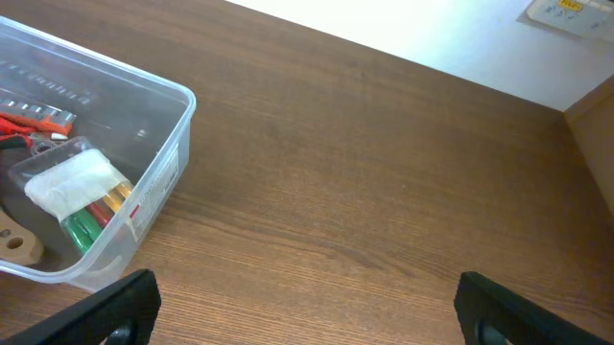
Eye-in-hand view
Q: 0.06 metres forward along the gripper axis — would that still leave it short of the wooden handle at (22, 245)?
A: yes
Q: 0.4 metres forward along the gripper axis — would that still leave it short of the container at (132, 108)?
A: no
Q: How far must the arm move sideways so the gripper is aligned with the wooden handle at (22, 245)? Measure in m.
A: 0.227 left
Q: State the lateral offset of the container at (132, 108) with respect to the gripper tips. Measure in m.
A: 0.177 left
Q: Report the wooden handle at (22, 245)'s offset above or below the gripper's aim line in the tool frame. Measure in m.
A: 0.086 down
